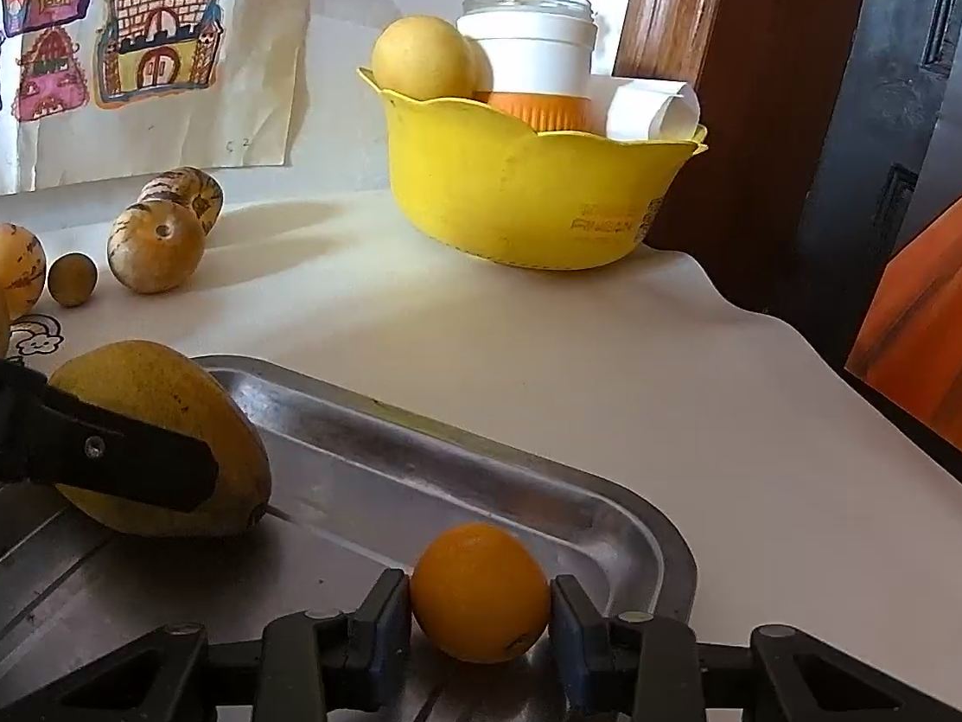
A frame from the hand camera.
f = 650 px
**Question:** Which sits further from the lens, the yellow bowl or the small brown fruit at (154,239)?
**Answer:** The yellow bowl.

